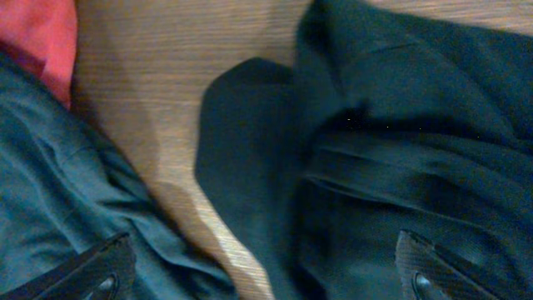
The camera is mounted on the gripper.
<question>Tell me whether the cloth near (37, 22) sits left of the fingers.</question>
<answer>Yes</answer>
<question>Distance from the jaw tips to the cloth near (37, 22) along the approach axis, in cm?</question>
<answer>15.8 centimetres</answer>
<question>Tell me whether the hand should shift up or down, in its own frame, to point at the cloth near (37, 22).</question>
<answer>Up</answer>
